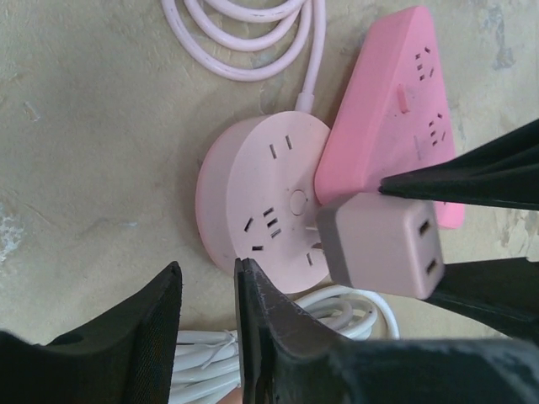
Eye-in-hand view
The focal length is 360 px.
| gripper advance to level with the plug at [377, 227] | 9 millimeters. |
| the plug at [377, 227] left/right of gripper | Right. |
